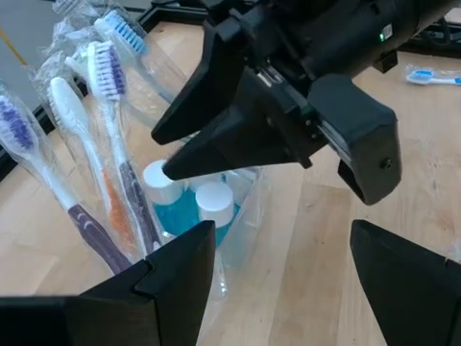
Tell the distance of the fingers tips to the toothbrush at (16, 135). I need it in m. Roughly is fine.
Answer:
0.13 metres
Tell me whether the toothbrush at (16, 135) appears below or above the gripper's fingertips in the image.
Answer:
above
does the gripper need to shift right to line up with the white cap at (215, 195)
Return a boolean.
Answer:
false
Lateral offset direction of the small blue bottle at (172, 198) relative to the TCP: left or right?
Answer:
left
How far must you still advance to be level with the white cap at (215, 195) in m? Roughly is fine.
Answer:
0.07 metres
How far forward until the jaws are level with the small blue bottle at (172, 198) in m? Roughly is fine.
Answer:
0.08 metres
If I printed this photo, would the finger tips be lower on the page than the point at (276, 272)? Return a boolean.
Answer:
false
